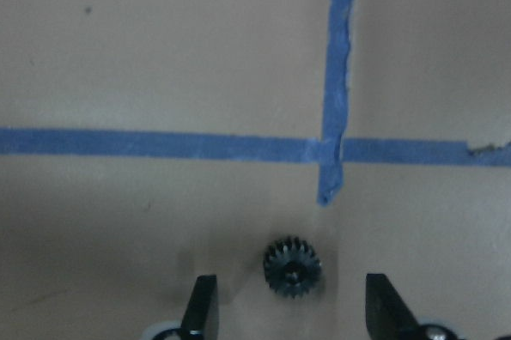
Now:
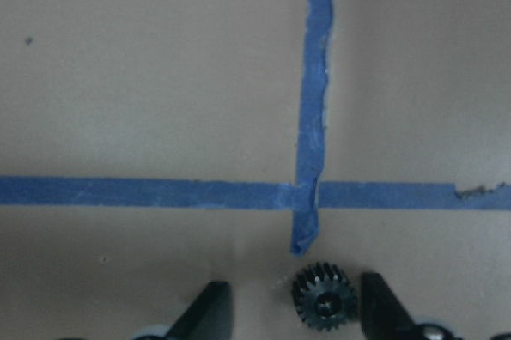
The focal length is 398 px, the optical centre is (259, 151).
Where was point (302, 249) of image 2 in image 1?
[328, 200]
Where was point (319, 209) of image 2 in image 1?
[343, 163]
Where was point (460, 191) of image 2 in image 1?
[472, 149]
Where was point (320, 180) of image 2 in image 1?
[344, 137]
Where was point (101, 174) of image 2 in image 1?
[149, 129]
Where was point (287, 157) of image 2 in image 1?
[314, 115]
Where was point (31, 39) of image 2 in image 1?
[90, 8]
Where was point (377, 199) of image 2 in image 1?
[396, 155]
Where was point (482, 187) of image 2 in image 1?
[491, 145]
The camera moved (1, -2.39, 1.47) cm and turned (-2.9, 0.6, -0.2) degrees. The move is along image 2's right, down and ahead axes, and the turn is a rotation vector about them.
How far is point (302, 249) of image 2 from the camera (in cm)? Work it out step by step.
Same point in image 1: (328, 200)
Lens distortion: small
Without the rotation = (328, 200) rotated by (2.9, -0.6, 0.2) degrees = (323, 180)
Disparity in y = 180 − 249 = -69 px
Pixels from centre = 180 − 151 = 29 px
Depth = (focal length × move down − pixels from centre × move ahead) ÷ disparity = (398 × (-2.39) − 29 × 1.47) ÷ (-69) = (-951.22 − 42.63) ÷ (-69) = -993.85 ÷ (-69) = 14.4 cm
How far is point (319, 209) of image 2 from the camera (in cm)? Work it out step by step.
Same point in image 1: (343, 163)
Lens distortion: small
Without the rotation = (343, 163) rotated by (2.9, -0.6, 0.2) degrees = (339, 143)
Disparity in y = 143 − 209 = -66 px
Pixels from centre = 143 − 151 = -8 px
Depth = (focal length × move down − pixels from centre × move ahead) ÷ disparity = (398 × (-2.39) − (-8) × 1.47) ÷ (-66) = (-951.22 − (-11.76)) ÷ (-66) = -939.46 ÷ (-66) = 14.2 cm
